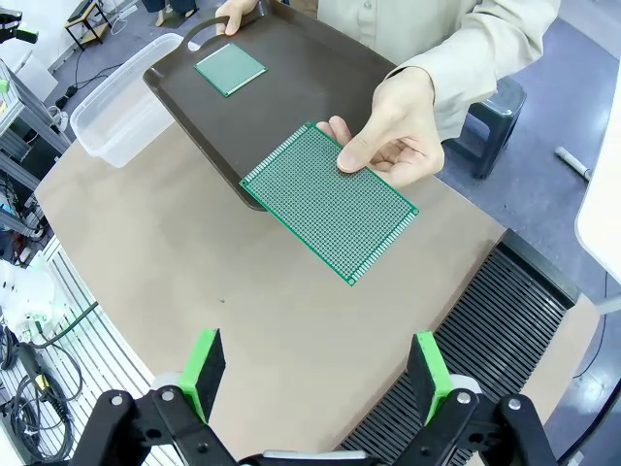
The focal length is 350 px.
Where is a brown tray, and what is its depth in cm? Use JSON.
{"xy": [322, 75], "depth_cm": 47.9}
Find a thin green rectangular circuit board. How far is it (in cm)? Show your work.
Position in the image: (347, 216)
Edges: (277, 150), (385, 248)
Size in pixels = sqrt((385 - 277)^2 + (248 - 150)^2) = 146 px
Physical size ≈ 11.5 cm
Depth = focal length * physical size / size in pixels = 350 * 11.5 / 146 = 27.6 cm
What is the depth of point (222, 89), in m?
0.485
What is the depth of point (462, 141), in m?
1.583
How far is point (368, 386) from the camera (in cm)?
50.0
